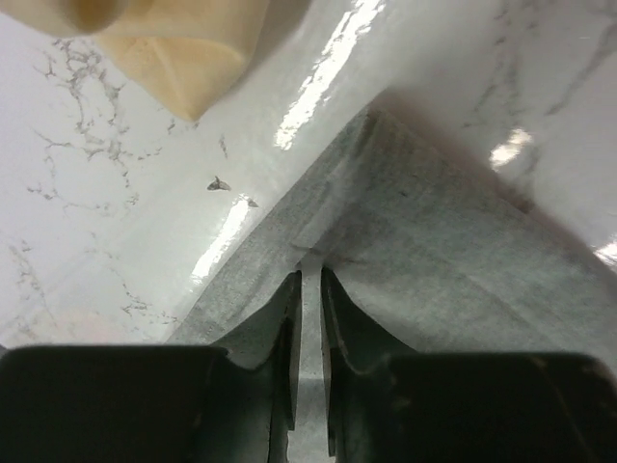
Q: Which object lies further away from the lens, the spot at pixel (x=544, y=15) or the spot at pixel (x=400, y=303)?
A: spot at pixel (x=400, y=303)
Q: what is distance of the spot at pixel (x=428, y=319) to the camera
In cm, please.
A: 14.8
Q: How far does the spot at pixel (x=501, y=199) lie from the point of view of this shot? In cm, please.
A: 11.3
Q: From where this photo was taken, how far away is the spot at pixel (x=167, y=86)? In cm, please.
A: 10.8
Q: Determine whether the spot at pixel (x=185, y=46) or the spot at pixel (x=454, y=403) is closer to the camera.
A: spot at pixel (x=454, y=403)
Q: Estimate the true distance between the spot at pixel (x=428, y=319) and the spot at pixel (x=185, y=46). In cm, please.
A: 12.4
